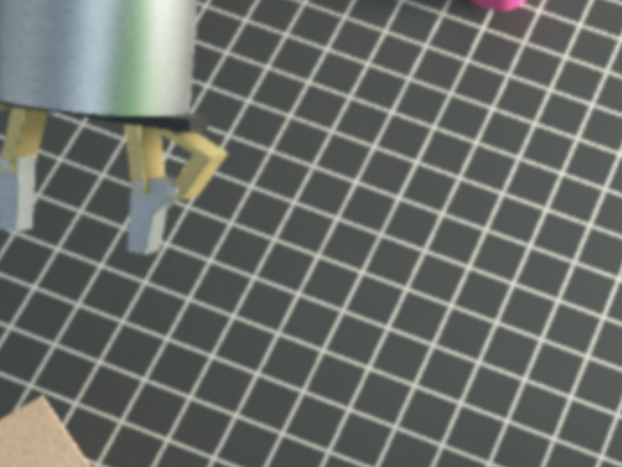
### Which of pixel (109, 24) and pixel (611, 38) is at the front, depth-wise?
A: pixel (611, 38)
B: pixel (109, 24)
B: pixel (109, 24)

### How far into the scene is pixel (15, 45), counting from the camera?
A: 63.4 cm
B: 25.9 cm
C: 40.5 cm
A: 63.4 cm

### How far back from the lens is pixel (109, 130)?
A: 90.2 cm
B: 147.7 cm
A: 90.2 cm

